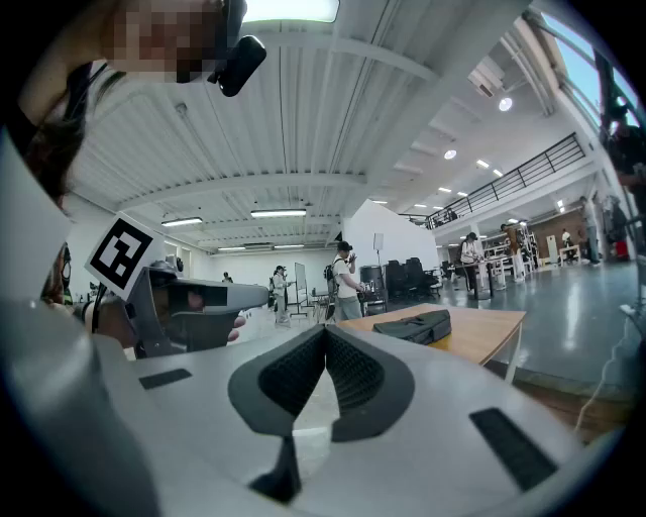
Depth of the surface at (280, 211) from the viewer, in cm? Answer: 306.3
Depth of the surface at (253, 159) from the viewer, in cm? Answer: 194.6
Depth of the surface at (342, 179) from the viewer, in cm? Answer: 253.4
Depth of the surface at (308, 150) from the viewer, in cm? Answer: 196.2
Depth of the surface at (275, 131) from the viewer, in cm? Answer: 155.5
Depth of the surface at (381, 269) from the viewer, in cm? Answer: 406.0
